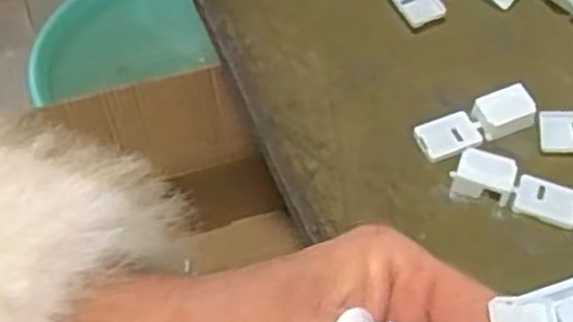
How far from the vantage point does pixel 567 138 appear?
35.4cm

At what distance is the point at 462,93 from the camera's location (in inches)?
14.62

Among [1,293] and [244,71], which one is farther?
[244,71]

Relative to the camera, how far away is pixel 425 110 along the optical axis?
366mm

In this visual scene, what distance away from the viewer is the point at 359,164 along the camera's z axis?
357 millimetres

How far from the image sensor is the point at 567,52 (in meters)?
0.395

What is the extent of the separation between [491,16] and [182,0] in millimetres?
922

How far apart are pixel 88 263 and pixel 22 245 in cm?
1.9

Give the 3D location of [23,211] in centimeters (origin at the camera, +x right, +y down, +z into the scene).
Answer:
(-8.0, 1.5, 24.8)

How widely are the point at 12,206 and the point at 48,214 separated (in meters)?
0.011

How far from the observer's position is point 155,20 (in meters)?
1.282

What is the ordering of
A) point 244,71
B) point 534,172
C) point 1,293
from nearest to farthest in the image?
point 1,293 → point 534,172 → point 244,71

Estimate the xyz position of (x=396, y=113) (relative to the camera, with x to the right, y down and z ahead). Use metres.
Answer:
(0.051, -0.022, 0.366)

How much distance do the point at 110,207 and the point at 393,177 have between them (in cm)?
13.9

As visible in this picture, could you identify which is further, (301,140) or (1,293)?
(301,140)

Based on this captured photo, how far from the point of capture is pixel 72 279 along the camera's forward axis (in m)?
0.238

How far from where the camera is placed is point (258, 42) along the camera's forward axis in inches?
15.40

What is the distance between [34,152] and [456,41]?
0.212 metres

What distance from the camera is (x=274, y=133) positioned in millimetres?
362

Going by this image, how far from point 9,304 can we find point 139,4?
3.552 ft

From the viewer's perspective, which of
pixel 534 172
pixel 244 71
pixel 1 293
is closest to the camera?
pixel 1 293

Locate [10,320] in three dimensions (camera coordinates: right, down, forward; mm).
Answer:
(-78, 45, 229)

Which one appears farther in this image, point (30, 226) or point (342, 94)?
point (342, 94)
